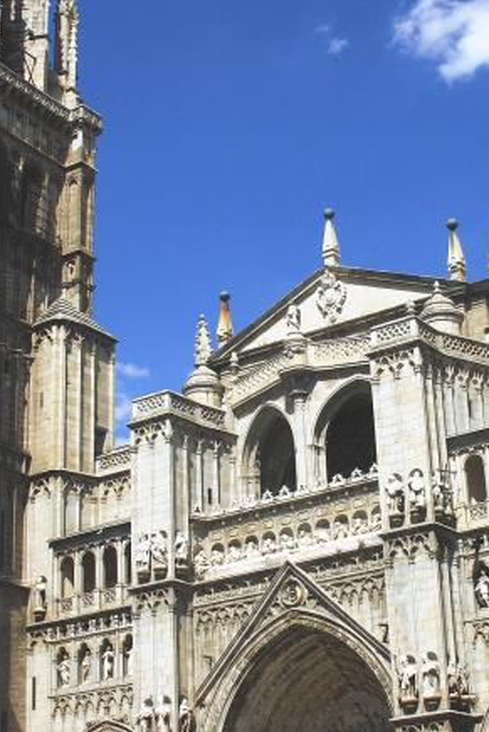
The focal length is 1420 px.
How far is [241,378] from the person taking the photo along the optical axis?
40005mm

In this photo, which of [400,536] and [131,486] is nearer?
[400,536]

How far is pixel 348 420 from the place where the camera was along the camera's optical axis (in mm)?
39029

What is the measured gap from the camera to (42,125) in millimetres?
46733

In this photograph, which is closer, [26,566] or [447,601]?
[447,601]

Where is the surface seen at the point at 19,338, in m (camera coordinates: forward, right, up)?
(43.03, -6.73, 0.83)

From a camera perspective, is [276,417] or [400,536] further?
[276,417]

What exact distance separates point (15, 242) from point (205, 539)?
12.8m

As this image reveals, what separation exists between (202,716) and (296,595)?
3.80 meters

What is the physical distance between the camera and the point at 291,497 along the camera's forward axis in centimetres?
3437

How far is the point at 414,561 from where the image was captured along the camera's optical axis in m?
30.8

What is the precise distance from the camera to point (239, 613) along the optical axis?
34.4 m

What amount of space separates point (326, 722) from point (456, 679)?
20.3 ft

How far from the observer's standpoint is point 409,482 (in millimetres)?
31382

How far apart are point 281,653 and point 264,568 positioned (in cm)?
206

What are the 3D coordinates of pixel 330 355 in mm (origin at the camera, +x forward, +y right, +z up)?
(38211, 2318, 293)

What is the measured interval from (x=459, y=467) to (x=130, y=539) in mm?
10350

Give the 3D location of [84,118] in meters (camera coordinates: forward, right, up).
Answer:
(47.88, -5.32, 8.30)

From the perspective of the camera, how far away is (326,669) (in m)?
34.1

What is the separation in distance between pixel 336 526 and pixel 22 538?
37.1ft

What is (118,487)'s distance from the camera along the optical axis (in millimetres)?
41558
